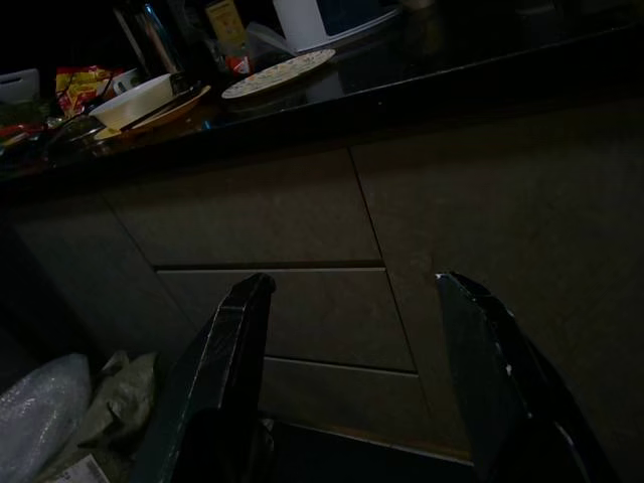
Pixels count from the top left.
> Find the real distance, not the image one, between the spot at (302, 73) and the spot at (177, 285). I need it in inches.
18.5 in
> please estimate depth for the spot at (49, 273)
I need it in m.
0.965 m
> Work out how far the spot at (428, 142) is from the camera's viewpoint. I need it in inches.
17.3 in
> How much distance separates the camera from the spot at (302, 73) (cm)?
56.4 cm
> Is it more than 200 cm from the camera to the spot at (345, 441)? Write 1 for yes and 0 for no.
0
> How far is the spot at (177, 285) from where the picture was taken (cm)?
79.6 cm
